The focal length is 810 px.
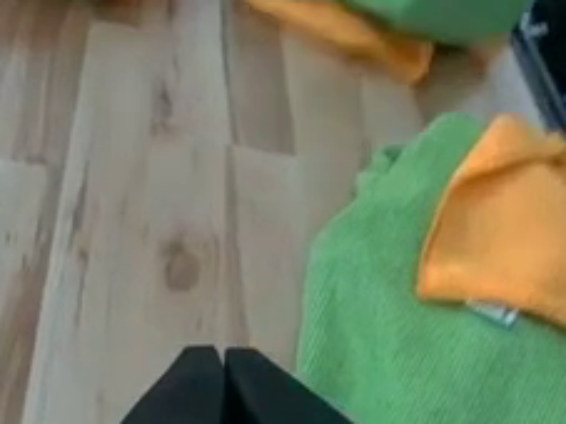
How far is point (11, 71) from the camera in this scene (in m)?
0.469

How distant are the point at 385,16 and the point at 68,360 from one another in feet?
1.172

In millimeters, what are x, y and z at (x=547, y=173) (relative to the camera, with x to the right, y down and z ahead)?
(130, -19, 431)

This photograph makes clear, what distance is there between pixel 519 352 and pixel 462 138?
5.08 inches

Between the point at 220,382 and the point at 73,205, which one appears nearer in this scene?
the point at 220,382

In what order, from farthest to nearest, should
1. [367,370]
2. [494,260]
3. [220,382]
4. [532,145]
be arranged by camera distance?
[532,145] → [494,260] → [367,370] → [220,382]

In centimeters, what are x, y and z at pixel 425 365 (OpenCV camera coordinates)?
(5.9, 6.6, 35.7)

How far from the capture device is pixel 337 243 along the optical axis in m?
0.403

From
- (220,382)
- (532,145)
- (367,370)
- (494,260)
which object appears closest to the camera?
(220,382)

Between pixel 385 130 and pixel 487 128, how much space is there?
0.321 ft

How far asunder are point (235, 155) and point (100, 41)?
0.408 ft

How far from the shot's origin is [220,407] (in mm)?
83

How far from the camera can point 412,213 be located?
41.0 centimetres

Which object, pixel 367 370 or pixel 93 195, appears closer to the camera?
pixel 367 370

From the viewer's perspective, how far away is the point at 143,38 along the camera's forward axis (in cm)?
53.0

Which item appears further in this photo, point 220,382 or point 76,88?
point 76,88

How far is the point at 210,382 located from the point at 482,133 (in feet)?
1.251

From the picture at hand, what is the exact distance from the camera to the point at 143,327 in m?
0.369

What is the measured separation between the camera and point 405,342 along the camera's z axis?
0.363 metres

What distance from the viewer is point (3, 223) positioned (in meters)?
0.386

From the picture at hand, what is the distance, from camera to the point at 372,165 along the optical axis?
1.593 feet

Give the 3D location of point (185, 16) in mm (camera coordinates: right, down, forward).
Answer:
(-69, -135, 563)

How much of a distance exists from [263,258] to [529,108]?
271mm
